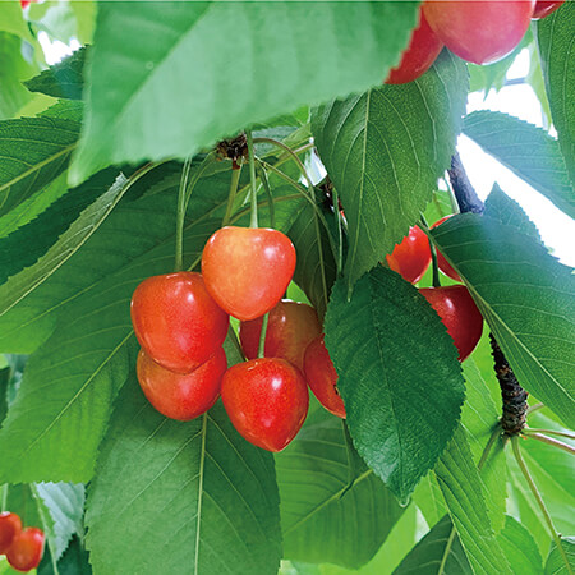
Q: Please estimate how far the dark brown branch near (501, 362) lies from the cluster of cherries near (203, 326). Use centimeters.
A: 11.2 cm
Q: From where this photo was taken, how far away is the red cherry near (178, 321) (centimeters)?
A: 25.5 cm
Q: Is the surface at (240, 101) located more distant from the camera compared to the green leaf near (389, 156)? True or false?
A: false
